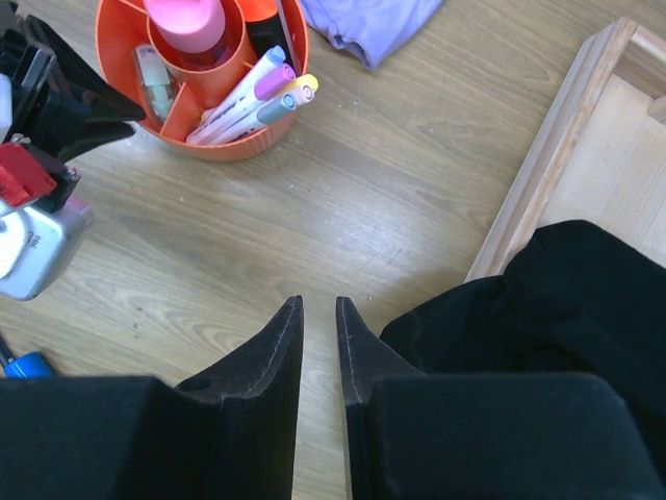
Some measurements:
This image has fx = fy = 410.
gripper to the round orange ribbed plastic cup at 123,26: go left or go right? I'd say left.
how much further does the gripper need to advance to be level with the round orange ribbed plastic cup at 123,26 24.2 cm.
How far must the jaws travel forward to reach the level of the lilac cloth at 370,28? 29.9 cm more.
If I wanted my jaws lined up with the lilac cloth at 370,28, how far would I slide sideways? 3.9 cm to the right, approximately.
